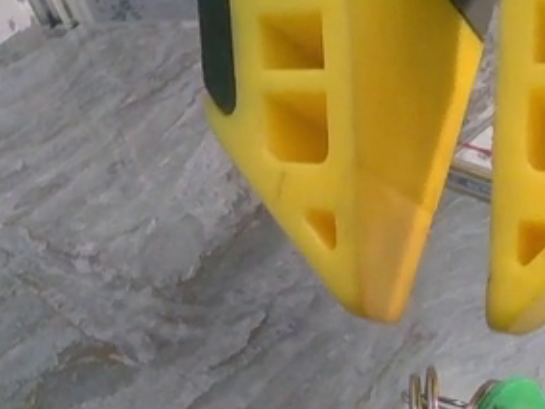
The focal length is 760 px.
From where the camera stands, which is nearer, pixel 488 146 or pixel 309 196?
pixel 309 196

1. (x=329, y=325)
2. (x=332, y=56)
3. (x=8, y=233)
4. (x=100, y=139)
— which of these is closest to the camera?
(x=332, y=56)

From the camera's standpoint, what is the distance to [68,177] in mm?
548

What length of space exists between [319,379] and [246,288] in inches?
3.15

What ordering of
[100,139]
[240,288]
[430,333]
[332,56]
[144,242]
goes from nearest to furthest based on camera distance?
1. [332,56]
2. [430,333]
3. [240,288]
4. [144,242]
5. [100,139]

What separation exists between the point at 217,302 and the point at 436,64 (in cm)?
29.2

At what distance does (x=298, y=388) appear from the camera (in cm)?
33.7

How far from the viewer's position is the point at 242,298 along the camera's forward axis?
15.60 inches

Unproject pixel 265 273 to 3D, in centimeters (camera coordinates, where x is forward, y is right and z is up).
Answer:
(40.7, -0.3, -3.7)

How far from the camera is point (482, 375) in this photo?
31.2cm

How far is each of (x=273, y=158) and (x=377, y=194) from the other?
0.051 feet

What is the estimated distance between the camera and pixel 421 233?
0.120 metres

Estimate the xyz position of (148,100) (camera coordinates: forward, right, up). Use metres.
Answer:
(0.614, -0.093, 0.080)

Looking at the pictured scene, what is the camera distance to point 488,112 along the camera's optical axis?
18.03 inches

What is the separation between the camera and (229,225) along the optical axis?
0.452 meters

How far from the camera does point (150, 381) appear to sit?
367 mm

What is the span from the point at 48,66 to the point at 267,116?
656mm

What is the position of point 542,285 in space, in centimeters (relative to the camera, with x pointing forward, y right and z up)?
(8.9, 3.3, -1.0)

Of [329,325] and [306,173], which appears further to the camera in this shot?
[329,325]

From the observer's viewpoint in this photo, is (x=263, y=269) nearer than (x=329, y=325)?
No

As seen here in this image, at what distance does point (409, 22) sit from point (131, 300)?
0.330 m

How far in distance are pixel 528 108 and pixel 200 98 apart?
1.705 ft

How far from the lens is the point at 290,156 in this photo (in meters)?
0.111
